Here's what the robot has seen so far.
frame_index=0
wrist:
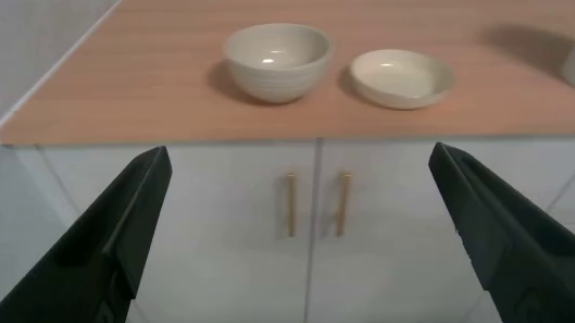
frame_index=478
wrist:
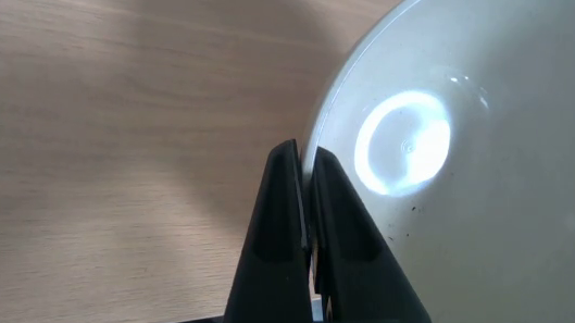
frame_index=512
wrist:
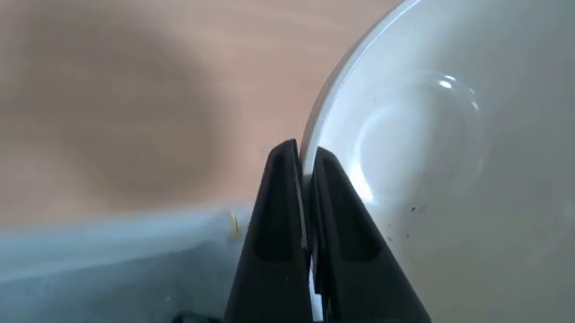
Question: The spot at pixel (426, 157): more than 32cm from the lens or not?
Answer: No

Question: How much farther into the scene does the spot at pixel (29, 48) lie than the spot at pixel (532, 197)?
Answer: 6.8cm

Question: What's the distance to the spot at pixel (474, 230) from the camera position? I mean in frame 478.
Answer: 16.9cm

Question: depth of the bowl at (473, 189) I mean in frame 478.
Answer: 17.2cm

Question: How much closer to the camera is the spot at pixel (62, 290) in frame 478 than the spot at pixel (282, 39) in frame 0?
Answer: 37.9cm

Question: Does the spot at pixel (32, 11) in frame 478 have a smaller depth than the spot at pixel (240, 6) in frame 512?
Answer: Yes

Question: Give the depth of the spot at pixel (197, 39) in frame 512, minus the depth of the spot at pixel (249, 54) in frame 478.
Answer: 9.7cm

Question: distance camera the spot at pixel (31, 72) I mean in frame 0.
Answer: 49.4cm

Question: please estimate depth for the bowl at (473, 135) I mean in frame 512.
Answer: 16.5cm

